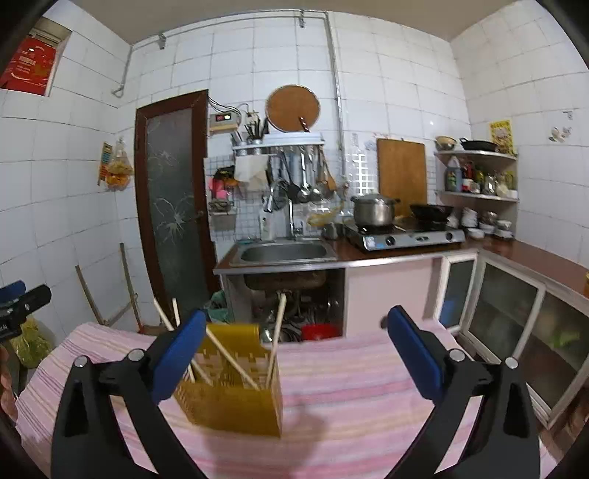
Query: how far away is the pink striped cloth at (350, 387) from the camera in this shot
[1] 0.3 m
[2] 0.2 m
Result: [1] 0.3 m
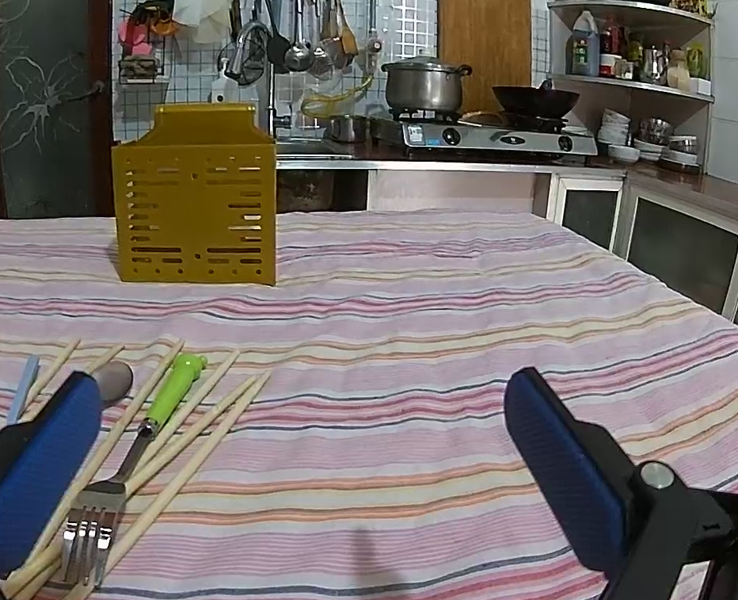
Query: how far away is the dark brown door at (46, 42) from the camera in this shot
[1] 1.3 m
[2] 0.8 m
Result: [1] 1.3 m
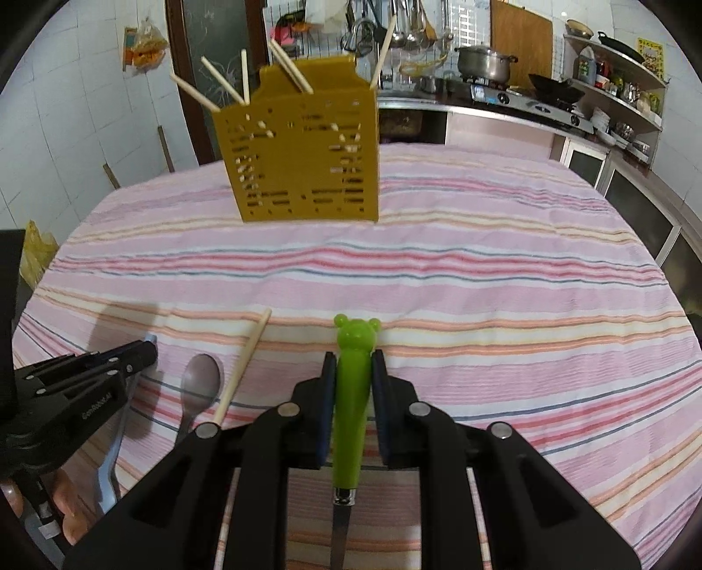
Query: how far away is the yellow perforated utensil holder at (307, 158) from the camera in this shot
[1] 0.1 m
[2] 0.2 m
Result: [2] 0.2 m
